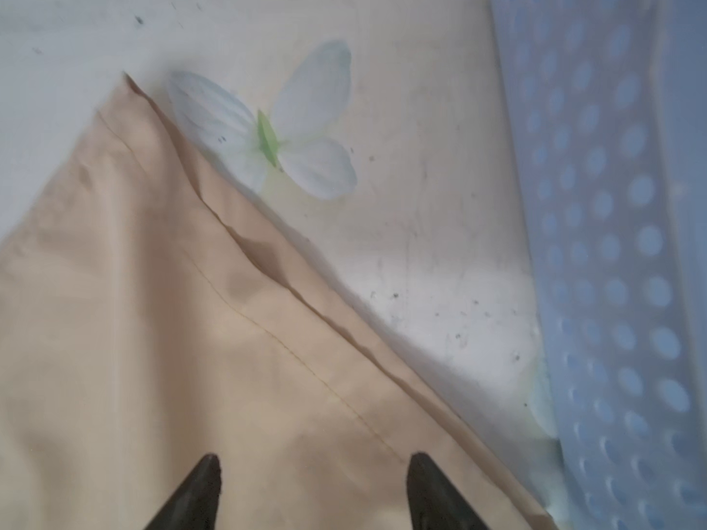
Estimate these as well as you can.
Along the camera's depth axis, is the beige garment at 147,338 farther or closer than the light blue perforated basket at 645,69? farther
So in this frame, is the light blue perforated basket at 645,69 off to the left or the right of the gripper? right
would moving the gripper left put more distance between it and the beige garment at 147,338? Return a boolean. false
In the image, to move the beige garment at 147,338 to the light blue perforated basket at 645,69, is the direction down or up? up
